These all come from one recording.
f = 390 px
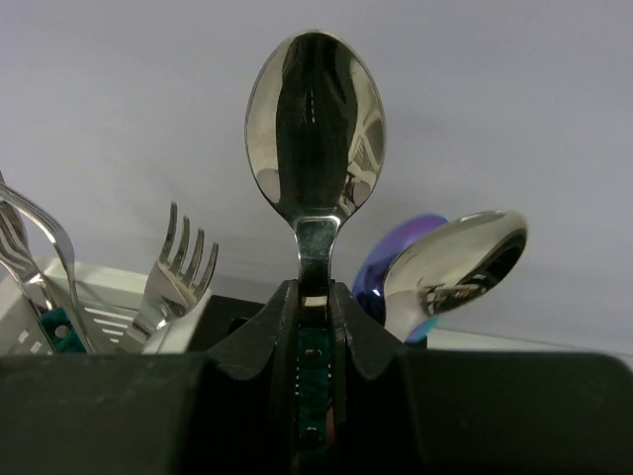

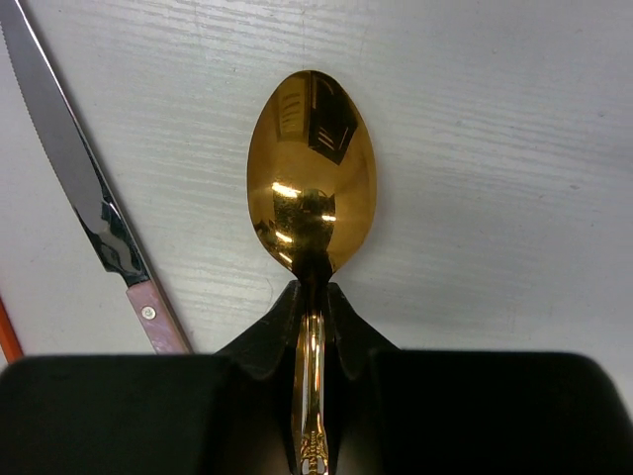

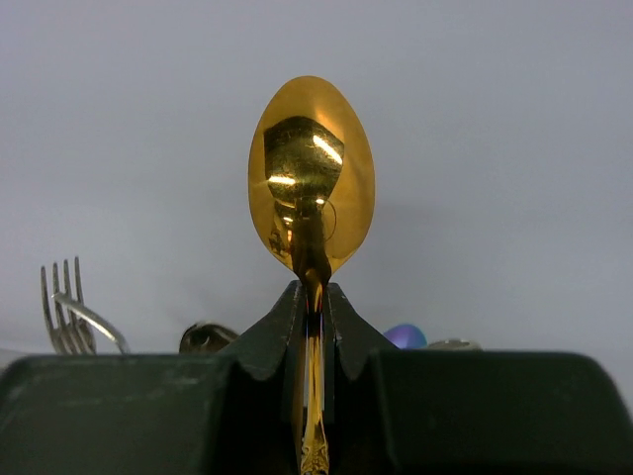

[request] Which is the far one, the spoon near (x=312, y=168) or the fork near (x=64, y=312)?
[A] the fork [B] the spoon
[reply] A
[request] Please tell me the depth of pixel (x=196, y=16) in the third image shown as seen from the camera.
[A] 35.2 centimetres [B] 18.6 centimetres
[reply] B
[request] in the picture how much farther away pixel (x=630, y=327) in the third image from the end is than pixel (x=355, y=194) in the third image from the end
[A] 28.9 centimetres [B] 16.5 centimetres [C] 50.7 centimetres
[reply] B
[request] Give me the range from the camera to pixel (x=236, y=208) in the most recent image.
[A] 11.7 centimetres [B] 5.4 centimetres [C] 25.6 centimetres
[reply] C
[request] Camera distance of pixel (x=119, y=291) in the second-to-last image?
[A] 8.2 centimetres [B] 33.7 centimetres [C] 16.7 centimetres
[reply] C
